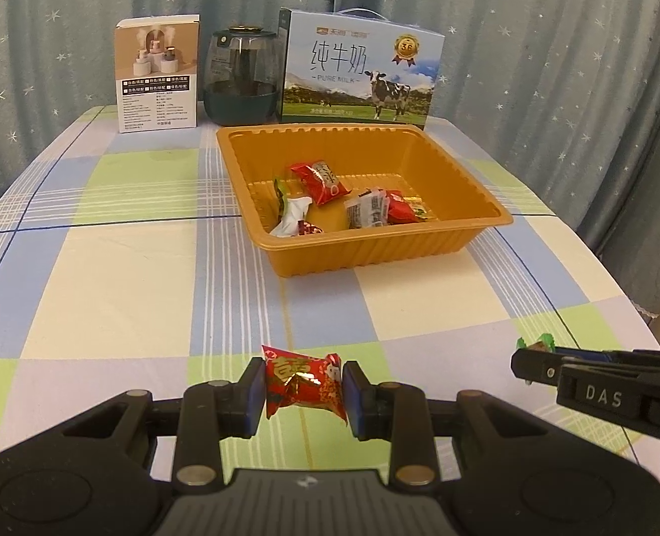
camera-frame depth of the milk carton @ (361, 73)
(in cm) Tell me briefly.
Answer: About 56.6 cm.
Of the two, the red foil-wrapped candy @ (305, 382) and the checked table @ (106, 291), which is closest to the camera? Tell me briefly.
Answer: Should be the red foil-wrapped candy.
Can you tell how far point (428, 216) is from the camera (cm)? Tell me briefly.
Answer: Maybe 43.0 cm.
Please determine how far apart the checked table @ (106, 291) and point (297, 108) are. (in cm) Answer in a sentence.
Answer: The distance is about 43.7 cm.
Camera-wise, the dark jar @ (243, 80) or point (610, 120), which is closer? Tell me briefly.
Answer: the dark jar @ (243, 80)
